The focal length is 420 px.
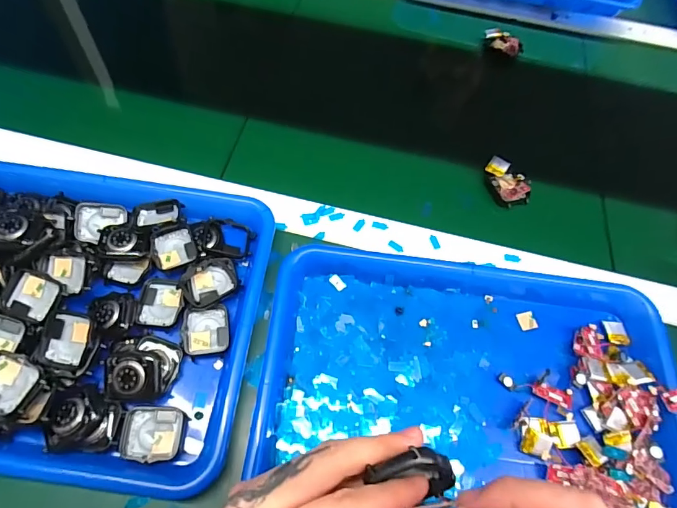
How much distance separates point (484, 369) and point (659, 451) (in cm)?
13.5

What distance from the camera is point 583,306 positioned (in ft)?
1.309

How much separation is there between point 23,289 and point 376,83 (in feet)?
3.114

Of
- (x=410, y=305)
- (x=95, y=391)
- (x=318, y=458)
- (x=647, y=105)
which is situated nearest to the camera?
(x=318, y=458)

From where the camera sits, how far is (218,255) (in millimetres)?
375

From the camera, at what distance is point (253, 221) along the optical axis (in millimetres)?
390

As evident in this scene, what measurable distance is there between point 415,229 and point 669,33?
0.508 m

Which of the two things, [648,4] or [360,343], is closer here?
[360,343]

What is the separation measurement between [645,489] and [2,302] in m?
0.508

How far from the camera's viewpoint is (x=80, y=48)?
0.801 meters

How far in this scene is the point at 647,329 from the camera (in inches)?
14.68

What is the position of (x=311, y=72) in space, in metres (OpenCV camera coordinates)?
(-0.071, -0.468, 1.081)

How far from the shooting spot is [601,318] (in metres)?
0.394

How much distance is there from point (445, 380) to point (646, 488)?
6.17 inches

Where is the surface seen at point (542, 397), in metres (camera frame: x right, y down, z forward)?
(0.167, 0.118, 0.350)

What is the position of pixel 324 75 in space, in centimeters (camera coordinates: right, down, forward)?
(-3.6, -46.4, 108.6)

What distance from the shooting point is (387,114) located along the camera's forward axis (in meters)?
1.106

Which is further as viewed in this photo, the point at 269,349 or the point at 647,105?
the point at 647,105

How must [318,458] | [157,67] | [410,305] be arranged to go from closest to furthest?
[318,458]
[410,305]
[157,67]

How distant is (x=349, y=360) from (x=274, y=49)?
0.936m

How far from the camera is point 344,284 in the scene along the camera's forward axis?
1.260 feet

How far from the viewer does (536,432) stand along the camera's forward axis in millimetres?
333
